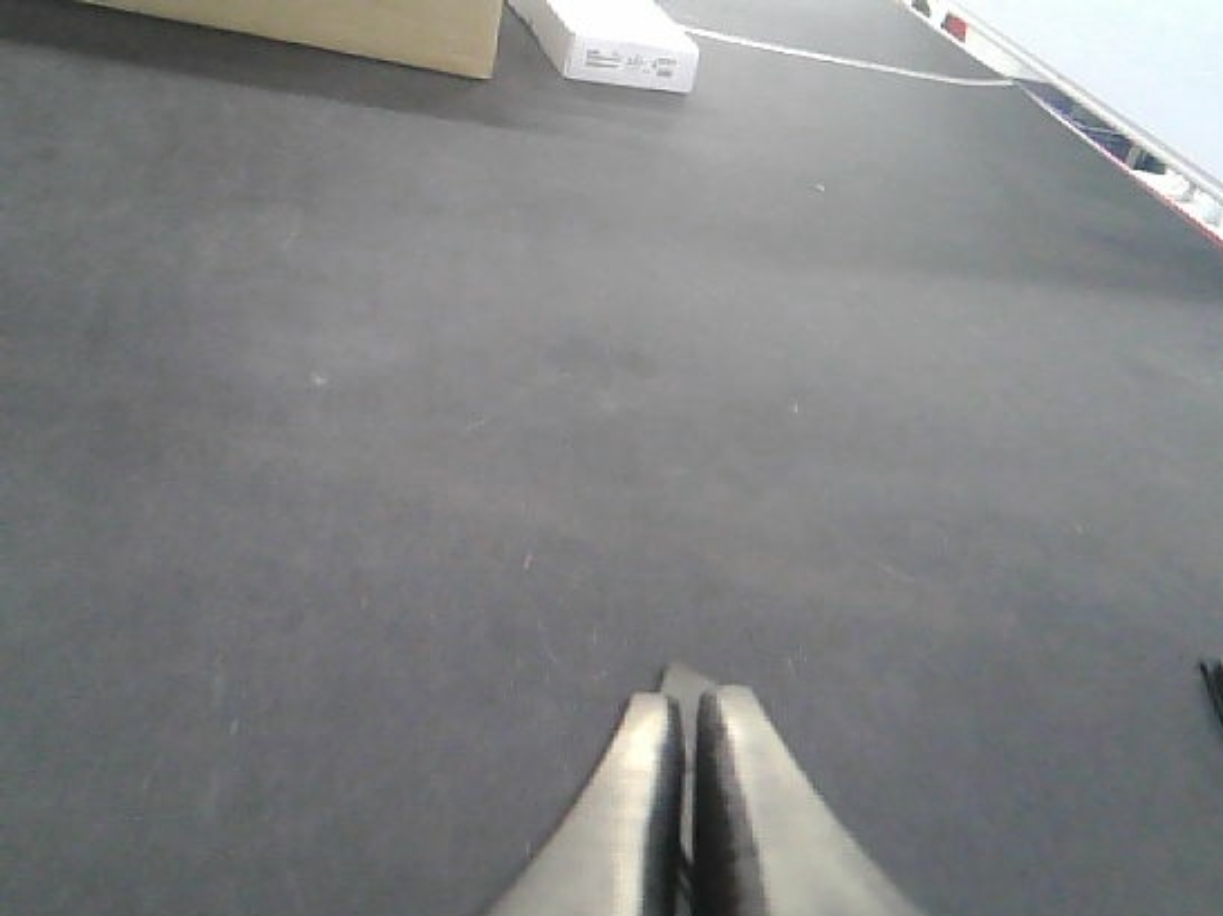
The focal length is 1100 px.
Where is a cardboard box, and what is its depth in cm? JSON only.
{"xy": [614, 43], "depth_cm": 108.8}
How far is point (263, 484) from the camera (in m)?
0.499
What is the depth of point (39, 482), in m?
0.466
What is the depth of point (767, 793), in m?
0.093
